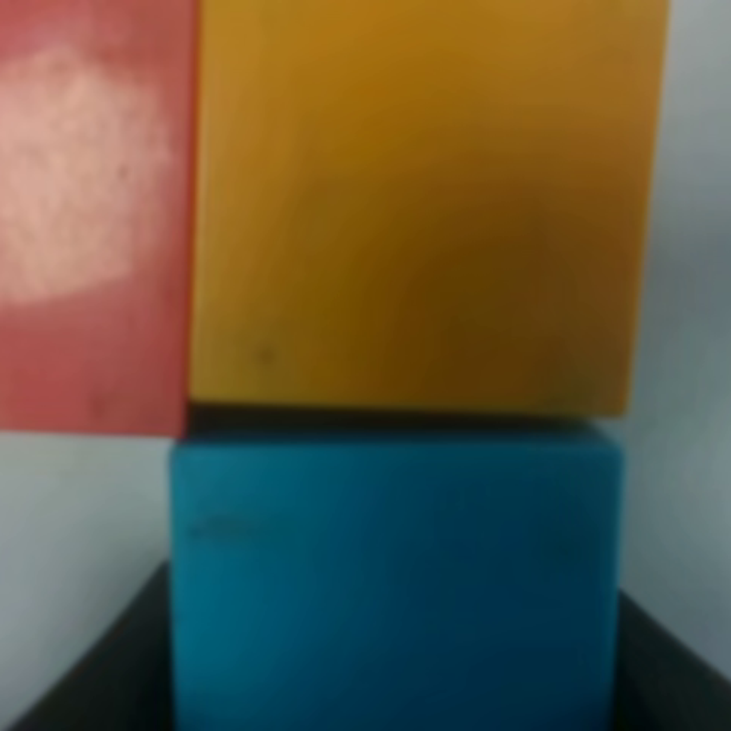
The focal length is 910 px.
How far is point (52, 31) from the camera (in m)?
0.077
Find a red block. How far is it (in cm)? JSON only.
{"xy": [17, 130], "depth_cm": 7.8}
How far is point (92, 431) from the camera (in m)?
0.081
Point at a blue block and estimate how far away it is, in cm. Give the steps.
Position in the image: (373, 582)
Opposite edges: (172, 582), (616, 582)
Apparent size = 616 - 172 = 444 px
Actual size ~ 4.2 cm
Depth = focal length * actual size / apparent size = 910 * 4.2 / 444 = 8.6 cm
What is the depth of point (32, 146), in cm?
7.8
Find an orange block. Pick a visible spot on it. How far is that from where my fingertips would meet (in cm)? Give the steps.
Where the fingertips would meet: at (359, 607), depth ~ 12.0 cm
Orange block: at (424, 168), depth ~ 8.0 cm
Forward = object depth - fingertip depth = 8.0 - 12.0 = -4.0 cm
Right of the fingertips ~ 0.4 cm
Down from the fingertips ~ -4.8 cm
Total distance = sqrt(forward**2 + right**2 + down**2) = sqrt((-4.0)**2 + 0.4**2 + (-4.8)**2) = 6.3 cm
